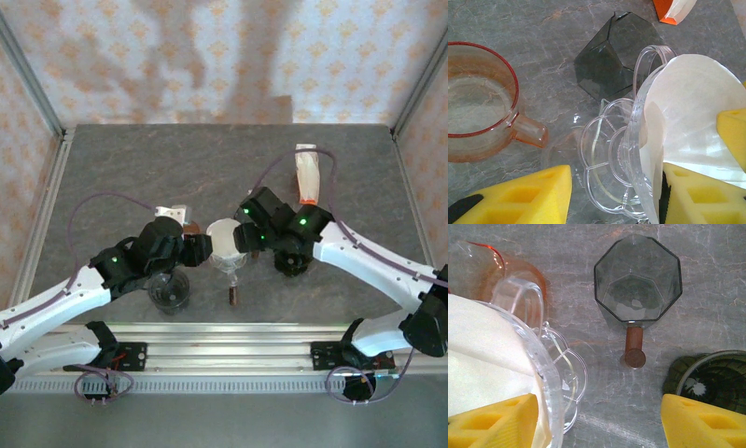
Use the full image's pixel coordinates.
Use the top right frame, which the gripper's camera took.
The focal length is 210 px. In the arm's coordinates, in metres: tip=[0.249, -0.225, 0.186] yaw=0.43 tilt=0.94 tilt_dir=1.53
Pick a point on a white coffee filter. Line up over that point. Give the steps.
White coffee filter: pixel (692, 107)
Where the gripper would land: (613, 174)
Error right in the picture ~ 0.066 m
Error up in the picture ~ 0.042 m
Picture right, in the arm's axes = (cos(yaw), sin(yaw)) = (cos(0.43), sin(0.43)) = (0.909, 0.417)
Picture up, in the arm's axes = (-sin(yaw), cos(yaw)) = (-0.417, 0.909)
Move = error right * picture right + error up * picture up = 0.066 * (0.909, 0.417) + 0.042 * (-0.417, 0.909) = (0.042, 0.066) m
Target = tip + move = (0.249, -0.225) + (0.042, 0.066) = (0.291, -0.159) m
Length of the move = sqrt(0.042**2 + 0.066**2) = 0.078 m
Lined up before moving (within 0.02 m)? 0.078 >= 0.02, so no
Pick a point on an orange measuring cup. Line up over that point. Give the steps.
Orange measuring cup: pixel (475, 101)
Where the gripper would land: (613, 174)
Error right in the picture ~ -0.071 m
Error up in the picture ~ 0.075 m
Picture right, in the arm's axes = (cos(yaw), sin(yaw)) = (cos(0.43), sin(0.43)) = (0.909, 0.417)
Picture up, in the arm's axes = (-sin(yaw), cos(yaw)) = (-0.417, 0.909)
Move = error right * picture right + error up * picture up = -0.071 * (0.909, 0.417) + 0.075 * (-0.417, 0.909) = (-0.096, 0.039) m
Target = tip + move = (0.249, -0.225) + (-0.096, 0.039) = (0.153, -0.186) m
Length of the move = sqrt((-0.096)**2 + 0.039**2) = 0.104 m
Lined up before moving (within 0.02 m)? 0.104 >= 0.02, so no
